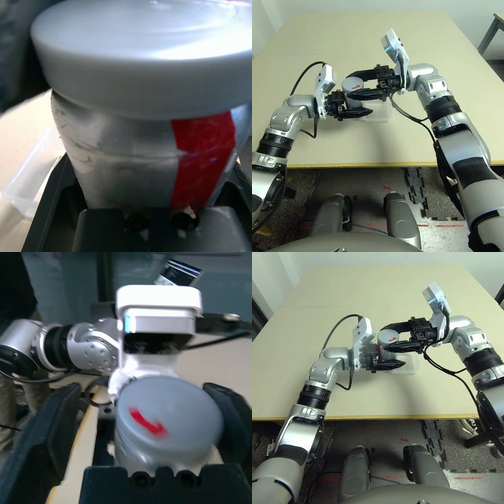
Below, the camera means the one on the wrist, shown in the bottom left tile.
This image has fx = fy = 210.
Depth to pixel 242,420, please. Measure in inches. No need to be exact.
3 in.

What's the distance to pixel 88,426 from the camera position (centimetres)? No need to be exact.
32 cm.

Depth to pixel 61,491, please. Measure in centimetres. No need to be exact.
24 cm.

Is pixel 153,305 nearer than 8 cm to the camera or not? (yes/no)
No.

